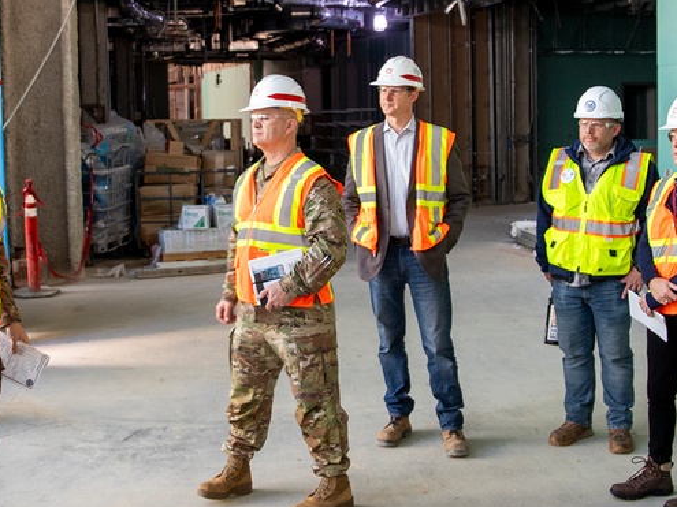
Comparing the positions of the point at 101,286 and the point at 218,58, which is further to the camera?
the point at 218,58

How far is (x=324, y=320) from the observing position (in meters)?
4.73

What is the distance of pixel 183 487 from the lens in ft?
17.1

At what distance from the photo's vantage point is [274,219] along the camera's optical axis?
4.68m

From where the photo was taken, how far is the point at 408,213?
18.6 ft

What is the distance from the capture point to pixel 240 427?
4.92 metres

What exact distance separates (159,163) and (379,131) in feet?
29.8

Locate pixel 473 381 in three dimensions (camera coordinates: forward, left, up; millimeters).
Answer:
(7253, -853, -818)

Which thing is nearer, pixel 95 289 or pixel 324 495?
pixel 324 495

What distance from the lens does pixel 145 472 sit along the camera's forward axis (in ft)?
17.9

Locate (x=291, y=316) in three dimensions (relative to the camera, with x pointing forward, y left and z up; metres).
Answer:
(4.68, 0.19, -0.26)

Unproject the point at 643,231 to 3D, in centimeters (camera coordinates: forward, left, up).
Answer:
(531, -138, 10)

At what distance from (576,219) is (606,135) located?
0.42 meters

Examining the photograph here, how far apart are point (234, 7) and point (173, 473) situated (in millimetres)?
17369

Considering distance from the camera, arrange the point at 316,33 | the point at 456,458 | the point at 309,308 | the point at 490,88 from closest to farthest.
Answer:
the point at 309,308
the point at 456,458
the point at 490,88
the point at 316,33

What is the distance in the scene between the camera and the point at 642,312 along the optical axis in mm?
5132

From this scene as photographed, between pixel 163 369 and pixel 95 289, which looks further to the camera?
pixel 95 289

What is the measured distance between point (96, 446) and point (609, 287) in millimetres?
2732

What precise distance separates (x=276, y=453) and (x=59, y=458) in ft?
3.66

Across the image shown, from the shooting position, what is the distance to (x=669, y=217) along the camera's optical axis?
16.7ft

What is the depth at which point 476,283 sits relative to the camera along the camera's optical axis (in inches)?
443

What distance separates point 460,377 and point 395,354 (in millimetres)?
1583

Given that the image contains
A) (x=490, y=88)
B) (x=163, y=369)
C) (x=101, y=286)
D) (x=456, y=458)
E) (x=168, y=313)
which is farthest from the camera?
(x=490, y=88)
